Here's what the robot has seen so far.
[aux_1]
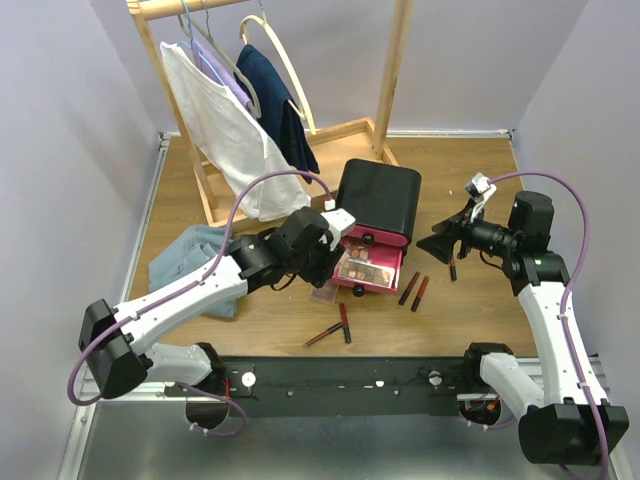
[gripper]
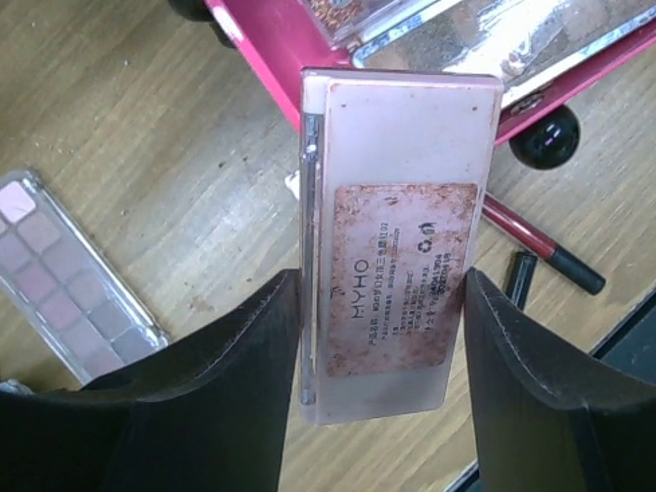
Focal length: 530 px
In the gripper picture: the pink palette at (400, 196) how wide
It measures about 44 millimeters.

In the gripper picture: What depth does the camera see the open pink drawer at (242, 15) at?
Its depth is about 199 millimeters.

